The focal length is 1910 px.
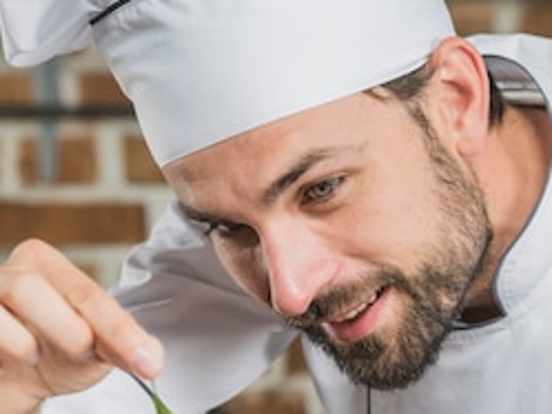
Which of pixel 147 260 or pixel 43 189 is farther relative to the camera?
pixel 43 189

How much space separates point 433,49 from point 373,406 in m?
0.31

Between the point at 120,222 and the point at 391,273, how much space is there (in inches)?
54.8

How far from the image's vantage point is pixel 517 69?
4.95ft

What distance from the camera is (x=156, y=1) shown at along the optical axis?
1308 millimetres

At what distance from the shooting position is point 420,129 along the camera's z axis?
135 centimetres

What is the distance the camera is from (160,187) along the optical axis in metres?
2.66

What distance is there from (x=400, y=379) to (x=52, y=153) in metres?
1.41

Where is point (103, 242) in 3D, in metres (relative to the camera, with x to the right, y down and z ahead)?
(-0.24, 0.05, 2.67)

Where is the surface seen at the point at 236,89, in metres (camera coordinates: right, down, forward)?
(-0.03, -0.08, 1.29)

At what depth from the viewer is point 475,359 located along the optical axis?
1.44 meters

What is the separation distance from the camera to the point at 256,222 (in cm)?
126

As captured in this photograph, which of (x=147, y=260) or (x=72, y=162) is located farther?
(x=72, y=162)

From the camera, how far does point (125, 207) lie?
2.66 meters

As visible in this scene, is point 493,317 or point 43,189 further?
point 43,189

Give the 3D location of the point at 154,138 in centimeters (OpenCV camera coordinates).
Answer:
(-8, -5, 134)

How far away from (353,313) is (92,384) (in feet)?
0.64

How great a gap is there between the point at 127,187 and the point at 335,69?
1.38 meters

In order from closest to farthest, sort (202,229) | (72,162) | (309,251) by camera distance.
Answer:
1. (309,251)
2. (202,229)
3. (72,162)

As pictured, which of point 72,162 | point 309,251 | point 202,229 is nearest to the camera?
point 309,251

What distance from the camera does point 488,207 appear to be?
1.43 m

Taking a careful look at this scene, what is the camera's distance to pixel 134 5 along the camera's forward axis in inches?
51.9

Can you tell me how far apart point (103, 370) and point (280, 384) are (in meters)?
1.48
